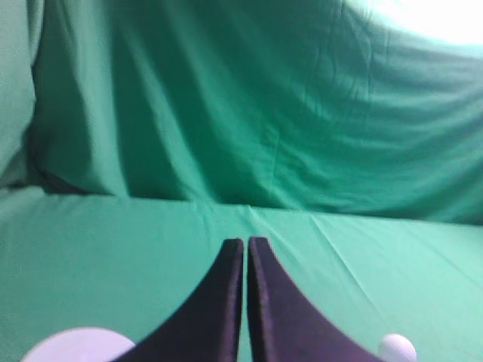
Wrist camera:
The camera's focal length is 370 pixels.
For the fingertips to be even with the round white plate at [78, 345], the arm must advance 7.0 inches.
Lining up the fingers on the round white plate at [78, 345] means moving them 6.4 inches left and 8.6 inches down.
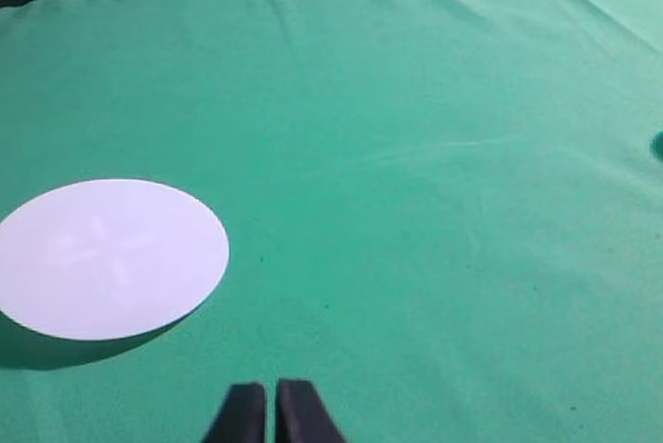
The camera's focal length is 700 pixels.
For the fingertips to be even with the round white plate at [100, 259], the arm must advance 8.4 inches.
